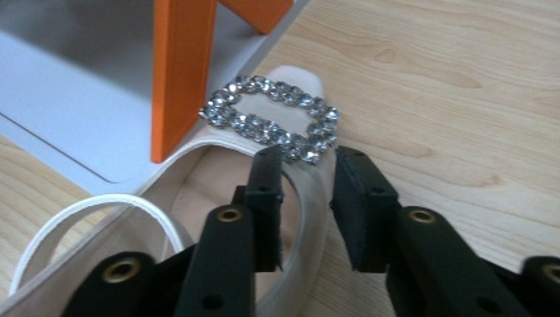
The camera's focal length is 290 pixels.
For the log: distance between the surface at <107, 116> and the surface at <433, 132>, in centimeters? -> Around 19 centimeters.
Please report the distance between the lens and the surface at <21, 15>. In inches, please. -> Around 9 inches.
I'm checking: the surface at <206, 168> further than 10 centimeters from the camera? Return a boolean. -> True
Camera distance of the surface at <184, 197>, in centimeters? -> Around 13 centimeters.
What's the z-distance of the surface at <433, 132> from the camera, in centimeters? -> Around 16 centimeters.
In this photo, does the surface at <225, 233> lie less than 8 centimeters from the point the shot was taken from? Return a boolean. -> True
